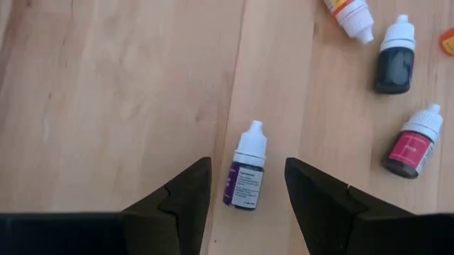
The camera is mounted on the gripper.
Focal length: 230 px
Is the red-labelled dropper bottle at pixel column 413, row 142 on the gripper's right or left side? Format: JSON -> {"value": "right"}
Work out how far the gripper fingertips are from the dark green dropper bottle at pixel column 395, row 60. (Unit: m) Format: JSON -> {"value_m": 0.114}
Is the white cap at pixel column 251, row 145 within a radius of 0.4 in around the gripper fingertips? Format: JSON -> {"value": false}
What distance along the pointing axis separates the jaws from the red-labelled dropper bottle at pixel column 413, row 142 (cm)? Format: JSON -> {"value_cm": 2.9}
